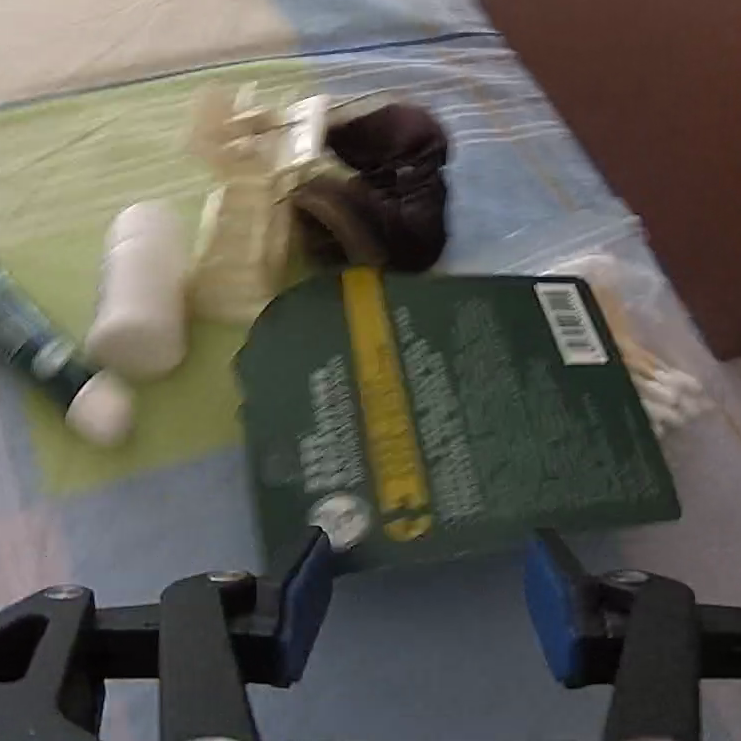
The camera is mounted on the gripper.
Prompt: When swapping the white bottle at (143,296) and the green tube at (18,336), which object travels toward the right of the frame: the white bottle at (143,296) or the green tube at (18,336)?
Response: The green tube

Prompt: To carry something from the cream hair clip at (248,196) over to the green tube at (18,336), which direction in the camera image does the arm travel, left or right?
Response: Left

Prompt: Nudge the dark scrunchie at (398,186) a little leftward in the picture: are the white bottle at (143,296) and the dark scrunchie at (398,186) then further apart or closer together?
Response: Closer together

